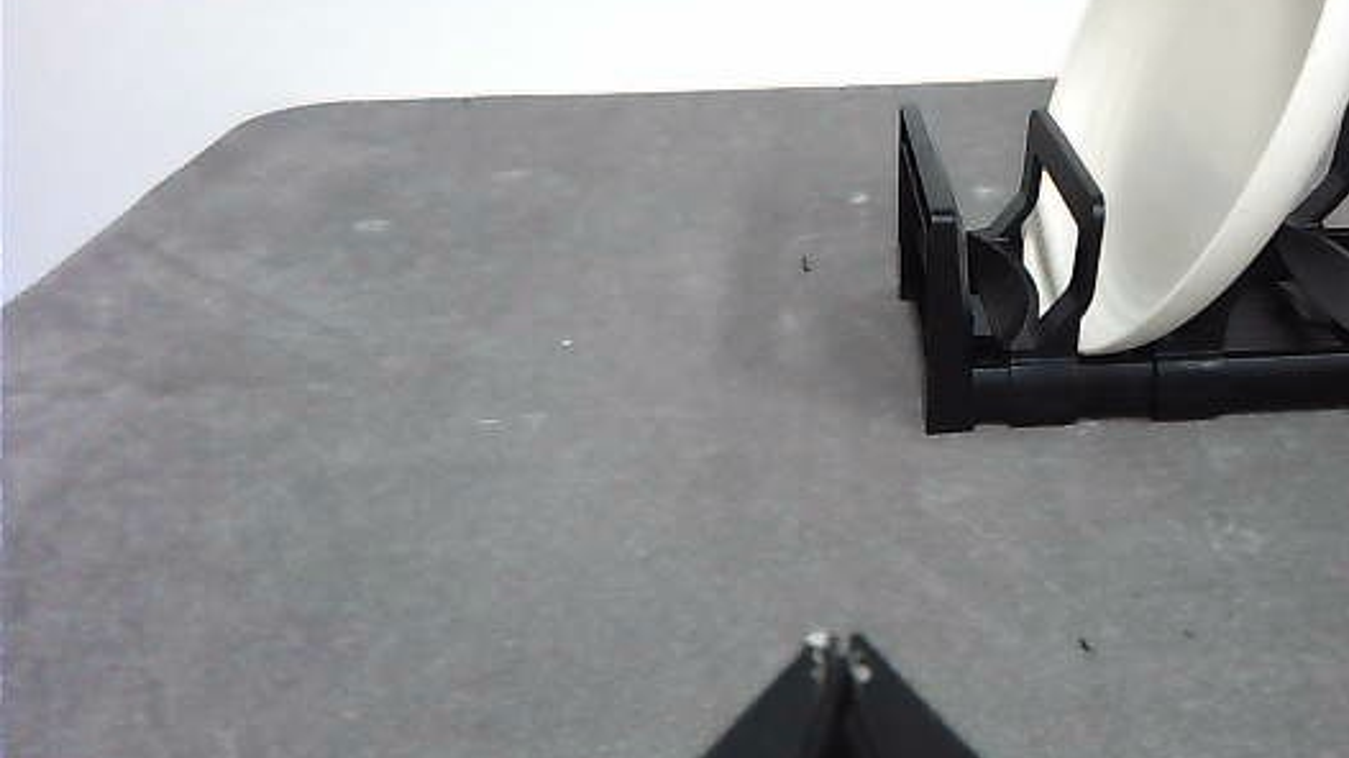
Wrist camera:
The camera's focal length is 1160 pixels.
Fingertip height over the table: 11.7 centimetres
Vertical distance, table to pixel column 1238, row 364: 1.7 centimetres
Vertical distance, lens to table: 21.2 centimetres
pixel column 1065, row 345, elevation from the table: 2.4 centimetres
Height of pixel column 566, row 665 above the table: 0.0 centimetres
